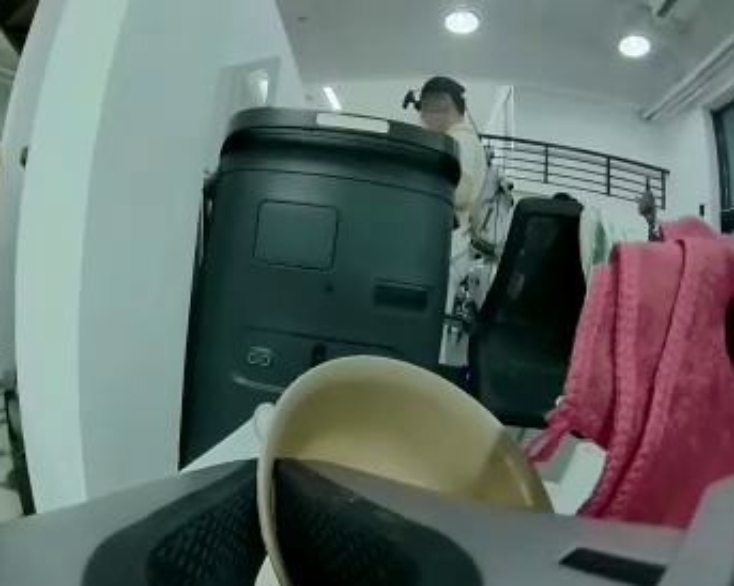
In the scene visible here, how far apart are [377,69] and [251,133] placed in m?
5.835

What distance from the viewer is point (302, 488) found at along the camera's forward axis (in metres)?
0.086

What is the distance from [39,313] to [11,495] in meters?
0.534

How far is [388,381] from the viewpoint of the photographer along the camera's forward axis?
0.458ft

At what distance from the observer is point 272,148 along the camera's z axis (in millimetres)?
601

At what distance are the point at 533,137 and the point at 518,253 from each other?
6015 mm

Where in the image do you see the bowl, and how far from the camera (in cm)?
(407, 430), 14.4 cm

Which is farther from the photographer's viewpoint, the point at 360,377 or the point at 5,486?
the point at 5,486

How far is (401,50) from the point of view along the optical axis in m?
4.809

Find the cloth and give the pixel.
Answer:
[673, 371]

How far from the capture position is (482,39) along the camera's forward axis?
15.030ft

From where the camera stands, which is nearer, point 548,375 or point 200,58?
point 200,58

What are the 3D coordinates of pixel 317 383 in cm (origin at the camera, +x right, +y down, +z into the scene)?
(-1.8, 3.6, 12.3)

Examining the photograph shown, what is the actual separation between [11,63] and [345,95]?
5.110 meters

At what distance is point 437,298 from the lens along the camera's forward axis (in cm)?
71.3

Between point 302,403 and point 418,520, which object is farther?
point 302,403

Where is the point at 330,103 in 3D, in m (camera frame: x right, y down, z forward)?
(-0.517, -3.530, 5.598)

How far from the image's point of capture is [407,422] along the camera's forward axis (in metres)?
0.144

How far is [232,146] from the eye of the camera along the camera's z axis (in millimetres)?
603
